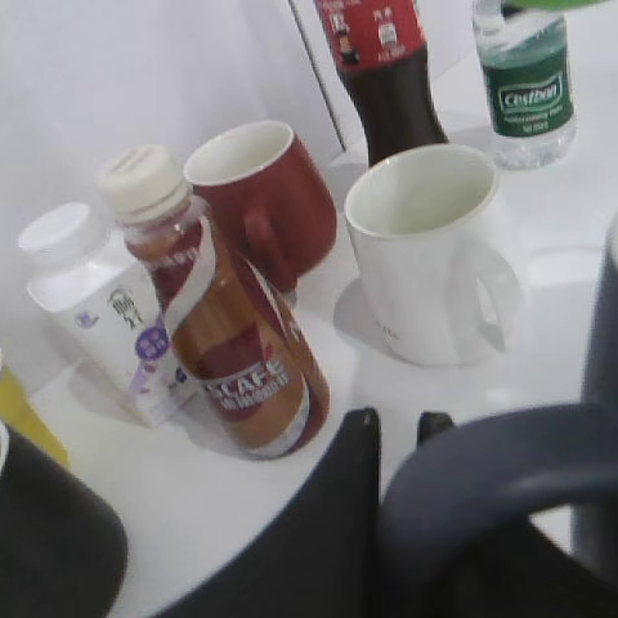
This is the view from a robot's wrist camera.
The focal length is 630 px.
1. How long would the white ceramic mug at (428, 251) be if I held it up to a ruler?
12.0 centimetres
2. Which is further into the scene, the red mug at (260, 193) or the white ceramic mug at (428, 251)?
The red mug
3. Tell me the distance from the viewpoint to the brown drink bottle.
27.6 centimetres
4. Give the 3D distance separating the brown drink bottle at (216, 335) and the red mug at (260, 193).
14.6 centimetres
